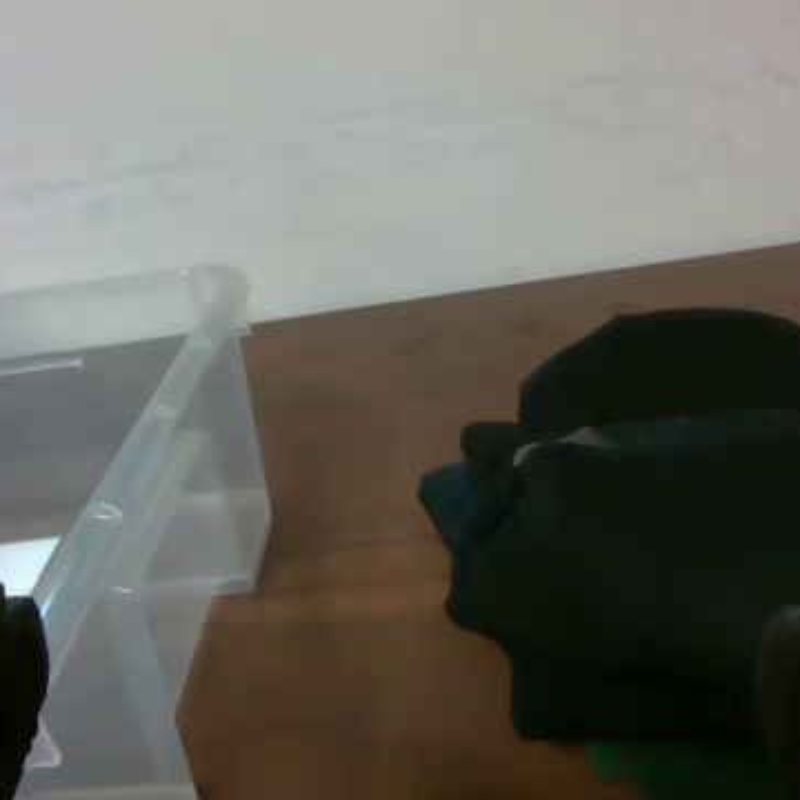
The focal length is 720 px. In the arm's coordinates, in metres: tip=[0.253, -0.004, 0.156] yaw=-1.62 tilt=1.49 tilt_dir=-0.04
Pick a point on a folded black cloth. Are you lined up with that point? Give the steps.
Folded black cloth: pixel (672, 512)
Spot straight below the gripper: below the image
Error right in the image ≈ 0.070 m
Error up in the image ≈ 0.111 m
Image right, in the arm's axes = (cos(yaw), sin(yaw)) = (cos(-1.62), sin(-1.62)) = (-0.049, -0.999)
Image up, in the arm's axes = (-sin(yaw), cos(yaw)) = (0.999, -0.049)
Move = error right × image right + error up × image up = 0.070 × (-0.049, -0.999) + 0.111 × (0.999, -0.049) = (0.107, -0.075) m
New position = tip + move = (0.253, -0.004) + (0.107, -0.075) = (0.360, -0.079) m
Length of the move = √(0.107² + (-0.075)²) = 0.131 m
Lined up (within 0.02 m)? 0.131 ≥ 0.02, so no
